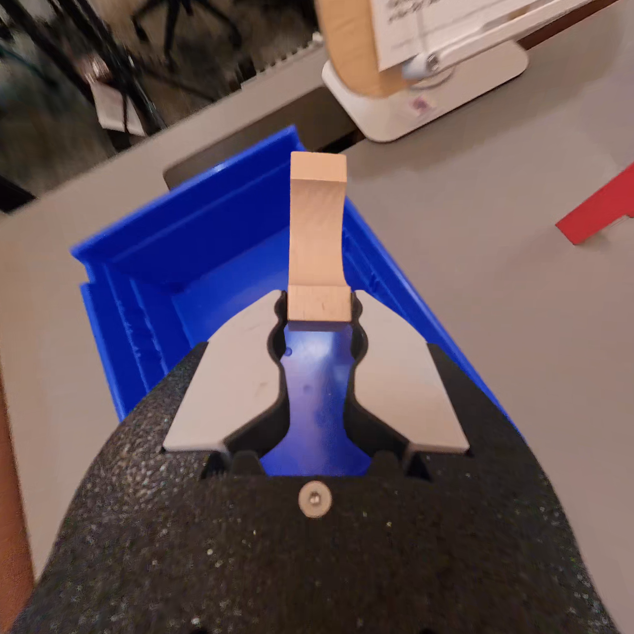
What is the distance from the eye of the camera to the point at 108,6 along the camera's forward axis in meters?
1.705

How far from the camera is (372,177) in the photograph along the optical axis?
0.322 metres

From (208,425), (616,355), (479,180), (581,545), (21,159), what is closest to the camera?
(208,425)

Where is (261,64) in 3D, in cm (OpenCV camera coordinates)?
(-30.2, -136.8, 144.4)

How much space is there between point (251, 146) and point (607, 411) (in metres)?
0.476

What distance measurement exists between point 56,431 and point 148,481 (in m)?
0.353

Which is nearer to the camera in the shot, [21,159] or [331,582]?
[331,582]

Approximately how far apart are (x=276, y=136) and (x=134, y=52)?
2.205m

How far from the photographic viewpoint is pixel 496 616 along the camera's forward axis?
0.037 meters

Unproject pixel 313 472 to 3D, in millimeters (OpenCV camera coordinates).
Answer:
(-3, 144, 247)

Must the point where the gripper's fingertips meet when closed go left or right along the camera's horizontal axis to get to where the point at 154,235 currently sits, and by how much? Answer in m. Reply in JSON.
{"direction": "left", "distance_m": 0.147}

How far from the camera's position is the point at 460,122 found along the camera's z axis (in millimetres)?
327

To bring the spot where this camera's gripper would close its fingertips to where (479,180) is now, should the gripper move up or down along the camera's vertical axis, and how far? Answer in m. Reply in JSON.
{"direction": "up", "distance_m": 0.145}

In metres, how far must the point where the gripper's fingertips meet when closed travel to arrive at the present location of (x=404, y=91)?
0.359

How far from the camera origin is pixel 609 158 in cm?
29.1

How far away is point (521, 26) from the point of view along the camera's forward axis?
21.9cm

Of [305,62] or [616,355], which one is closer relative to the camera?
[616,355]

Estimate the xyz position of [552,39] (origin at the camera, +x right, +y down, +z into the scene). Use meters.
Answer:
(0.302, -0.356, 0.341)

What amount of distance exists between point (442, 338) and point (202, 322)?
0.246m

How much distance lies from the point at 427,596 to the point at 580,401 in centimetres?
29.6

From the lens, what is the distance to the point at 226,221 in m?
0.267

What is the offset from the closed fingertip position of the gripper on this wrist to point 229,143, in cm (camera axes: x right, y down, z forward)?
(-11.8, -22.6, 21.9)

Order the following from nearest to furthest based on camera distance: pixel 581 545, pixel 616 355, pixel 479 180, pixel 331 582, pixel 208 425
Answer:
pixel 331 582
pixel 208 425
pixel 581 545
pixel 616 355
pixel 479 180

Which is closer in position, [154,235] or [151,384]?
[151,384]

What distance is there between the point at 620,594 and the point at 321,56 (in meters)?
0.648

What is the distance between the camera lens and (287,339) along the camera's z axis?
281mm

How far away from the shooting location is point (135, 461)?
0.058m
